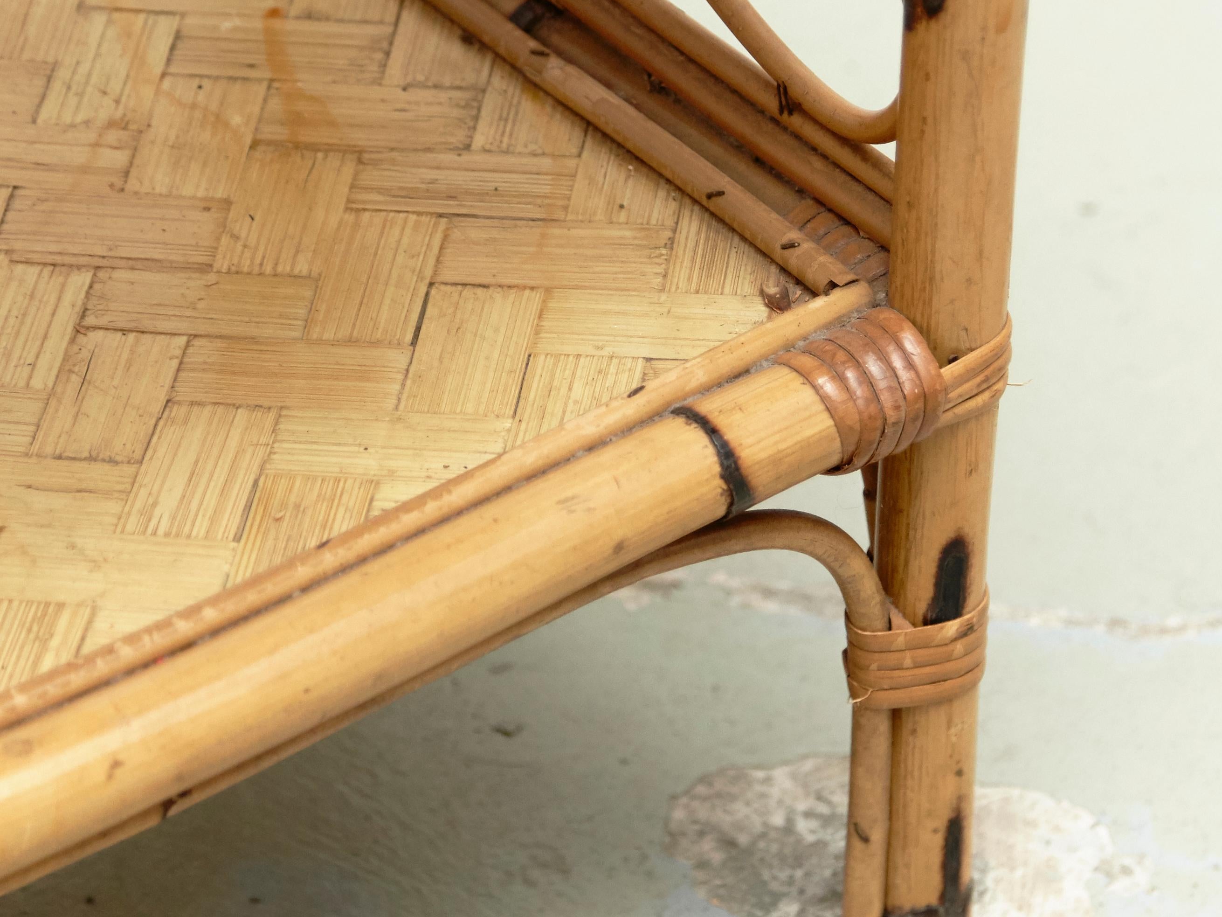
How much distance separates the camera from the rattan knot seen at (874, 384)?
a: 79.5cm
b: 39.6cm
a

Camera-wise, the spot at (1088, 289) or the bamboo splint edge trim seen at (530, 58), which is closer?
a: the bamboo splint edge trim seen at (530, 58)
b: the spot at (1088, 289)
a

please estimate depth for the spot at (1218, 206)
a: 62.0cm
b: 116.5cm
b

